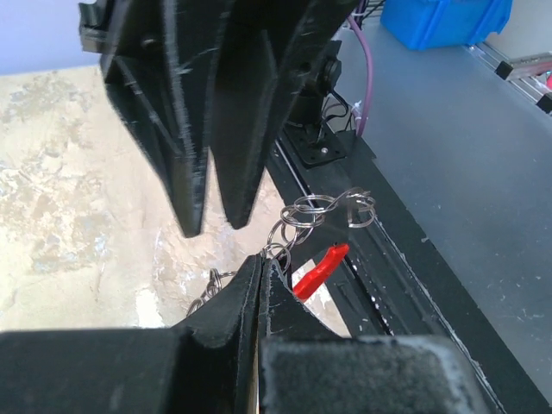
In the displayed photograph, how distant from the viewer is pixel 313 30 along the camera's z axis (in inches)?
4.87

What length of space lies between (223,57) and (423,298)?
0.340m

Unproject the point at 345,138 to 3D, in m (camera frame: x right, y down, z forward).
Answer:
(0.099, -0.110, 0.520)

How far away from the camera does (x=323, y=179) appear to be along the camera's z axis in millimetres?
469

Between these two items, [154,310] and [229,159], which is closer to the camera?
[229,159]

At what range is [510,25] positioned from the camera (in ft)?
2.508

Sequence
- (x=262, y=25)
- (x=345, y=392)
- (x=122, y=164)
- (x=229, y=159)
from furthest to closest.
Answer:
(x=122, y=164) > (x=229, y=159) > (x=262, y=25) > (x=345, y=392)

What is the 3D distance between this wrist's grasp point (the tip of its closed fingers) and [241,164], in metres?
0.046

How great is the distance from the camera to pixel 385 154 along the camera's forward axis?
51.0 centimetres

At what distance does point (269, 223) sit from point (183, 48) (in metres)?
0.328

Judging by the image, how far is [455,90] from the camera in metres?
0.632

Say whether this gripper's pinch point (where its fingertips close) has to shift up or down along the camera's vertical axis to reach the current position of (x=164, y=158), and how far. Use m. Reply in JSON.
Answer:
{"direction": "up", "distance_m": 0.047}

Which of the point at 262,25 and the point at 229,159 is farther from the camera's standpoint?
the point at 229,159

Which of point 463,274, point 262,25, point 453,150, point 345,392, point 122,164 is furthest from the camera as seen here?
point 453,150

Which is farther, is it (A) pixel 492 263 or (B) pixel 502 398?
(A) pixel 492 263

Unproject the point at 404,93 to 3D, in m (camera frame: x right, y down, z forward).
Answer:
(0.226, -0.213, 0.611)

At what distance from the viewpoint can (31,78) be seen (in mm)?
543

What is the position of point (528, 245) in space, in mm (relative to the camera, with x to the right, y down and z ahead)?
(322, 46, 434)

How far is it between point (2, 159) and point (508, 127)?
0.785 m

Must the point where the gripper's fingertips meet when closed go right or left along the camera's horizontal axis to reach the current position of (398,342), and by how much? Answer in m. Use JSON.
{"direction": "right", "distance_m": 0.020}

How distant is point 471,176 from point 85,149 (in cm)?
56.0

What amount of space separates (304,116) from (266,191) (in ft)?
0.436

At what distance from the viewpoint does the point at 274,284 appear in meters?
0.109

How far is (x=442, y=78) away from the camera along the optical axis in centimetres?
65.3

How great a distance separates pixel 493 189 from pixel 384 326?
11.18 inches

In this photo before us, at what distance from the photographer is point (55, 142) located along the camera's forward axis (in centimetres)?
46.7

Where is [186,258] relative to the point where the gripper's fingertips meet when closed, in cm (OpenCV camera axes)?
(-10.0, 3.1, 23.6)
